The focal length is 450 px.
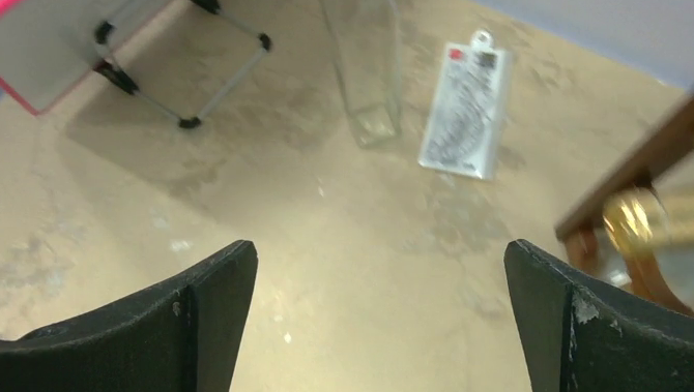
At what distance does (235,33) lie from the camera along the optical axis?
1.959ft

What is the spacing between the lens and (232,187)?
513 millimetres

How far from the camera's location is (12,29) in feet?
1.03

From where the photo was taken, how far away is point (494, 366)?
1.343ft

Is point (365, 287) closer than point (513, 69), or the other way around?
point (365, 287)

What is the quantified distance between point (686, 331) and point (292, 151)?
1.551 feet

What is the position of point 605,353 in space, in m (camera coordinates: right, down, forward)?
(0.049, 0.030, 0.080)

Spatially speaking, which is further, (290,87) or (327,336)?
(290,87)

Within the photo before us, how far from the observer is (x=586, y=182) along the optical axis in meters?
0.47

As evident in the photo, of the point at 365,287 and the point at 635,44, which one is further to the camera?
the point at 635,44

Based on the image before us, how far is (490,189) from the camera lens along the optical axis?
47.6 cm

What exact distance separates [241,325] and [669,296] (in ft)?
0.97

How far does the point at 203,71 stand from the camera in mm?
579

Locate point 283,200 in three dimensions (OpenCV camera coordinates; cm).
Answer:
(-6.8, 0.5, 50.0)

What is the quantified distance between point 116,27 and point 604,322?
1.690 ft

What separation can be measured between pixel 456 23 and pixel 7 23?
0.45 metres

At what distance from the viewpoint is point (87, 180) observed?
0.54 metres

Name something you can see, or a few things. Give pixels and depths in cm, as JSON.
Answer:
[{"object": "rack post", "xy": [662, 140], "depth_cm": 26.0}]
